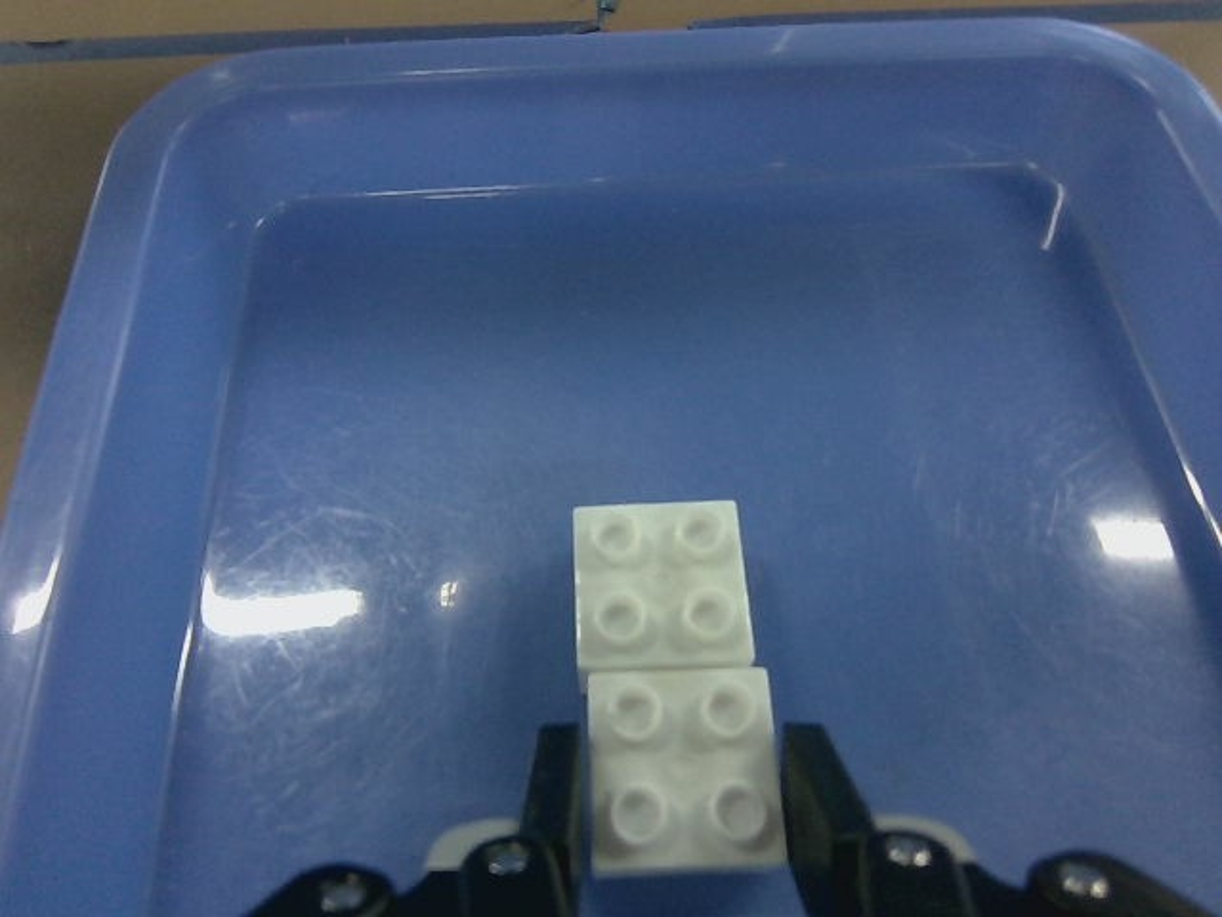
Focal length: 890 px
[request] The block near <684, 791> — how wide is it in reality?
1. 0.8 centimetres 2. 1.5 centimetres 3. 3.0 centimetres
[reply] 3
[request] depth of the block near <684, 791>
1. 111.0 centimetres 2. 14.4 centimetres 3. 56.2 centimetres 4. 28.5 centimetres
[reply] 2
